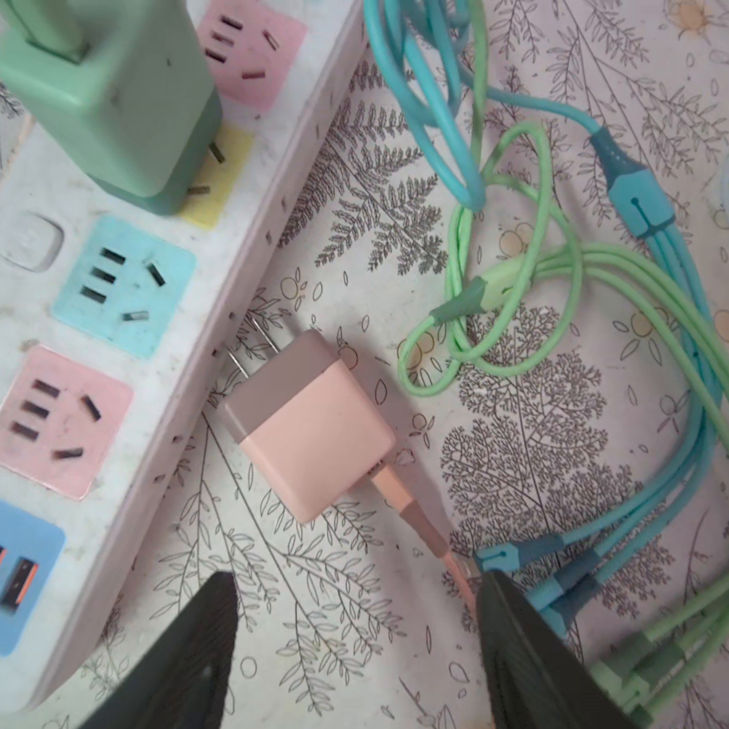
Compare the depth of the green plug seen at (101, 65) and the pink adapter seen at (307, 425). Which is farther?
The pink adapter is further.
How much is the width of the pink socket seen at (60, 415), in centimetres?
3.3 cm
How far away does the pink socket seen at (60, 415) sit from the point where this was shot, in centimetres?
12.2 cm from the camera.
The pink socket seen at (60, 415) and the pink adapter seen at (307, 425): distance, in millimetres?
They're about 72 mm apart.
